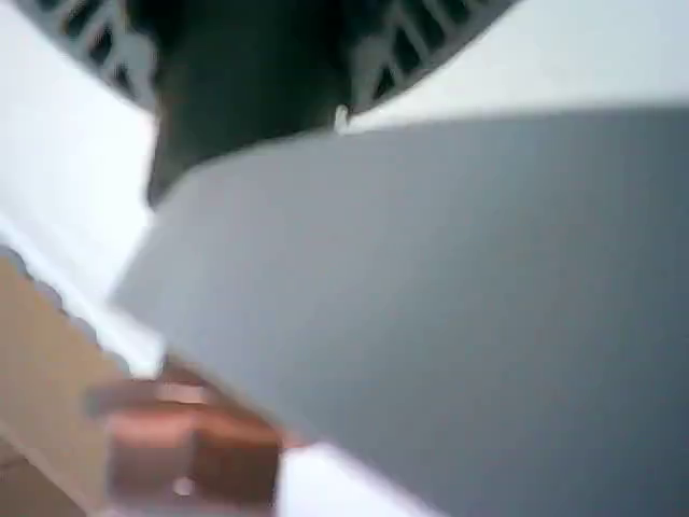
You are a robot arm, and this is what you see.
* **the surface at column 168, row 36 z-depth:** 8.1 cm
